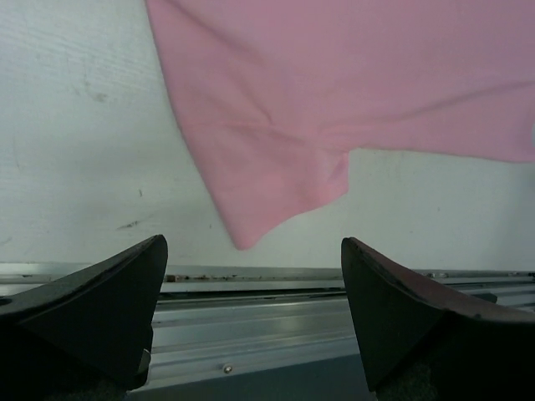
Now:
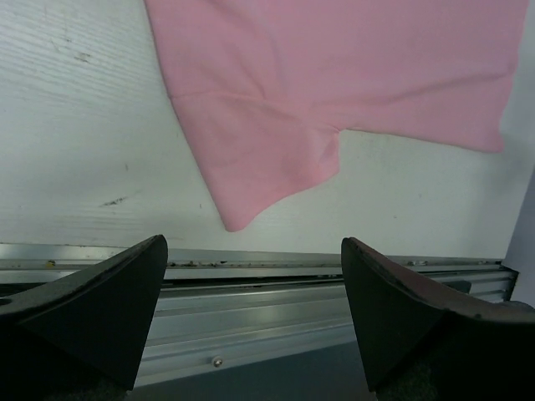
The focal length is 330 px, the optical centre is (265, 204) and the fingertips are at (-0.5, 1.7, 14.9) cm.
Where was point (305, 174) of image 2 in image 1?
[313, 194]
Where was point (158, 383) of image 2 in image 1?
[169, 387]
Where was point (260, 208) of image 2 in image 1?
[268, 227]
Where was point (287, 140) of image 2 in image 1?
[294, 163]
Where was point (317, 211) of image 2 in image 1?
[327, 228]
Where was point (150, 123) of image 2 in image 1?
[161, 152]
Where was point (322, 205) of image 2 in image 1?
[332, 223]
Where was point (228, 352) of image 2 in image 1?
[238, 360]
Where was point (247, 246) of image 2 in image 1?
[258, 262]
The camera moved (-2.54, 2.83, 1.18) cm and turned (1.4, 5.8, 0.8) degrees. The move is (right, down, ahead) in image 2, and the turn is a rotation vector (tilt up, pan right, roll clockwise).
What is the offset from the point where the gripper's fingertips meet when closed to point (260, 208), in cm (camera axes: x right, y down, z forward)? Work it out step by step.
Same point in image 1: (268, 227)
Lens distortion: small
With the camera's turn undone = (268, 227) rotated by (-1.4, -5.8, -0.8) degrees = (235, 235)
Disparity in y = 235 − 208 = 27 px
Pixels from centre = 235 − 204 = 31 px
Depth = (focal length × move down − pixels from centre × move ahead) / disparity = (330 × 2.83 − 31 × 1.18) / 27 = (933.9 − 36.58) / 27 = 897.32 / 27 = 33.2 cm
Right of the camera = (x − centre x) × depth / focal length = (260 − 265) × 33.2 / 330 = -0.5 cm
Down from the camera = (y − centre y) × depth / focal length = (208 − 204) × 33.2 / 330 = 0.4 cm
Offset = (right, down, depth) − fingertips = (-0.5, 0.4, 33.2) − (-0.5, 1.7, 14.9) = (0.0, -1.3, 18.3) cm
Would the fingertips close on that exact spot? no
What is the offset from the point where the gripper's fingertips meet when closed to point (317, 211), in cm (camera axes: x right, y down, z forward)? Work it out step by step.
Same point in image 1: (327, 228)
Lens distortion: small
With the camera's turn undone = (327, 228) rotated by (-1.4, -5.8, -0.8) degrees = (293, 235)
Disparity in x = 293 − 317 = -24 px
Pixels from centre = 293 − 265 = 28 px
Depth = (focal length × move right − pixels from centre × move ahead) / disparity = (330 × (-2.54) − 28 × 1.18) / (-24) = (-838.2 − 33.04) / (-24) = -871.24 / (-24) = 36.3 cm
Right of the camera = (x − centre x) × depth / focal length = (317 − 265) × 36.3 / 330 = 5.7 cm
Down from the camera = (y − centre y) × depth / focal length = (211 − 204) × 36.3 / 330 = 0.8 cm
Offset = (right, down, depth) − fingertips = (5.7, 0.8, 36.3) − (-0.5, 1.7, 14.9) = (6.2, -0.9, 21.4) cm
Would the fingertips close on that exact spot? no
